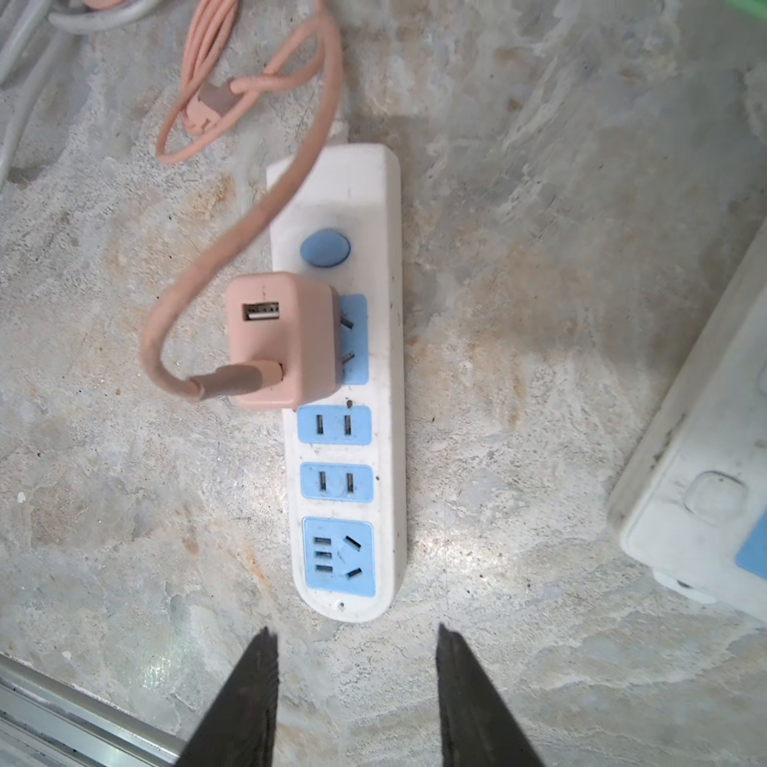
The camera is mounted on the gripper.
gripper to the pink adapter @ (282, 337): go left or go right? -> left
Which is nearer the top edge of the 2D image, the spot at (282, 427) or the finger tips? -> The spot at (282, 427)
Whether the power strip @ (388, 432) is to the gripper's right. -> Yes
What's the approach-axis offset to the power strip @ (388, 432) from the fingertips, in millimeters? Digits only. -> 96
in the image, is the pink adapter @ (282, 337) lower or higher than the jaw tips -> Higher
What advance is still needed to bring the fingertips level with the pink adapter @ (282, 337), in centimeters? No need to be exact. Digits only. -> 7
